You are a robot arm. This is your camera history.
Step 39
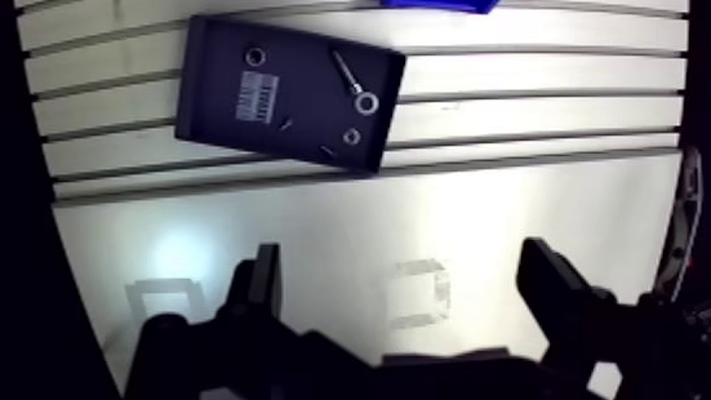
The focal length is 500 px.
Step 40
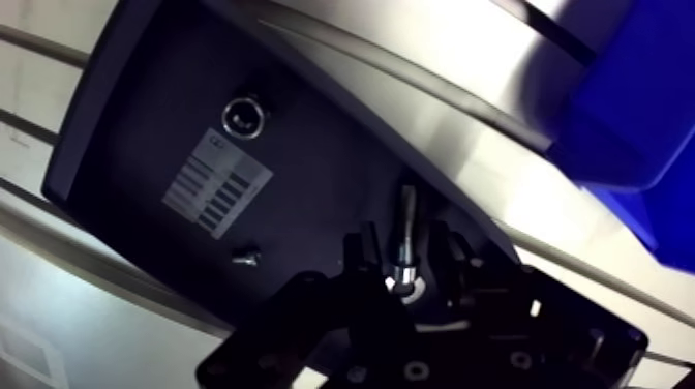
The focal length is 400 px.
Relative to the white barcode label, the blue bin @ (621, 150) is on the right in the image.
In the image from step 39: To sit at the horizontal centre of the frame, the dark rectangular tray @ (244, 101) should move right.
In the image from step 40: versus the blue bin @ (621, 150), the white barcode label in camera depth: farther
